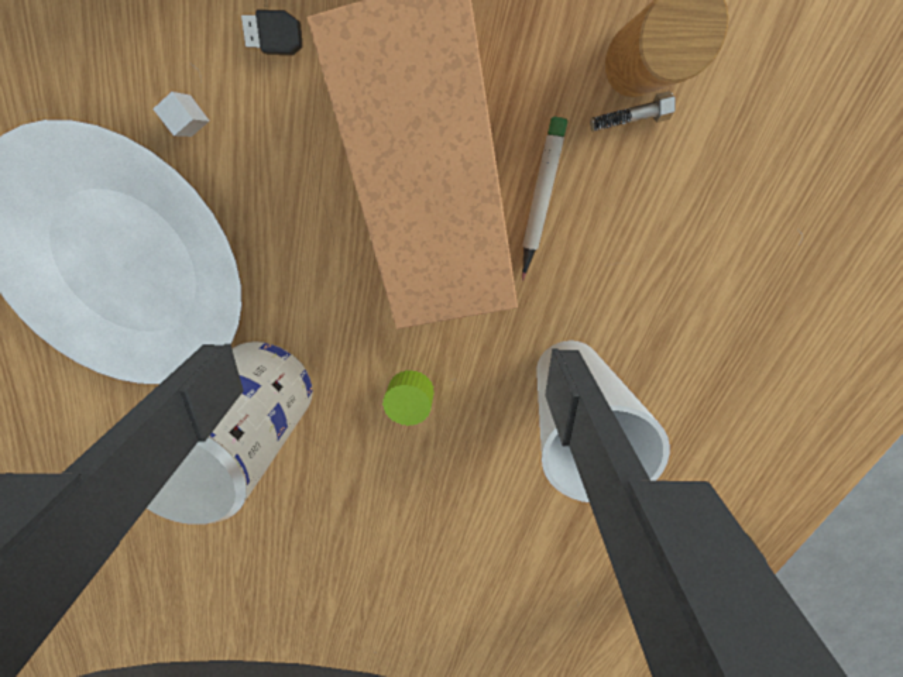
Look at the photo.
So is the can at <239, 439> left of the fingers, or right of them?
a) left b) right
a)
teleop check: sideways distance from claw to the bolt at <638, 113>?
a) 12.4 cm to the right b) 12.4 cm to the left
a)
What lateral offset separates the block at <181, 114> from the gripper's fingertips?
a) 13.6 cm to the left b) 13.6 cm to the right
a)
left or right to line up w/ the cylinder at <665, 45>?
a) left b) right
b)
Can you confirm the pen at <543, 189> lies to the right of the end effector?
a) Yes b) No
a)
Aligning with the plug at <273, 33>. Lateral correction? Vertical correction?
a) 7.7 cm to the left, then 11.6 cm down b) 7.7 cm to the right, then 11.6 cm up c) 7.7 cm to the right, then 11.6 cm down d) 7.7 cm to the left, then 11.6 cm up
d)
